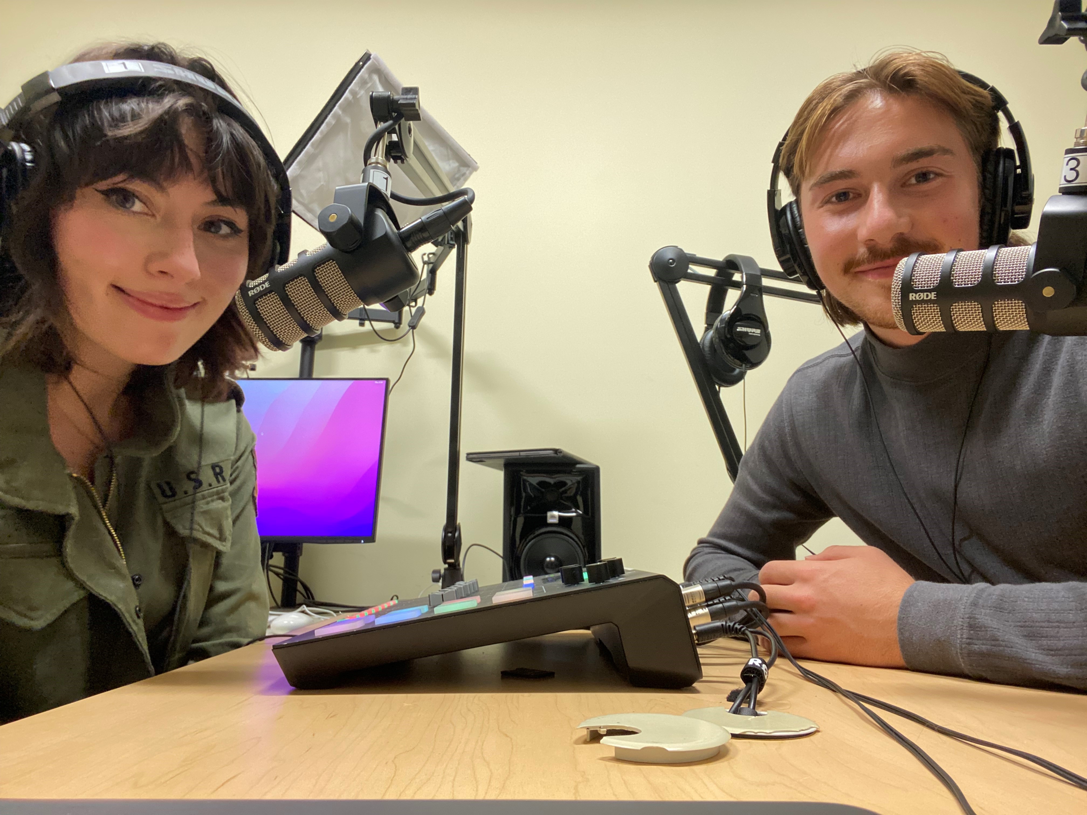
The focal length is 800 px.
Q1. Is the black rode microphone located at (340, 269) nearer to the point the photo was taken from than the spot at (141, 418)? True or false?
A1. True.

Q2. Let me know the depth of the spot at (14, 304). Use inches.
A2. 28.6 in.

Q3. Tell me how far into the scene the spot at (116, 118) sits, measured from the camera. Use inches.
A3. 25.6 in.

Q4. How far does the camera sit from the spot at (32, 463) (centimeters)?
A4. 64.7 cm.

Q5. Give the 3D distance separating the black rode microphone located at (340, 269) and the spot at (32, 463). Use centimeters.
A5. 30.9 cm.

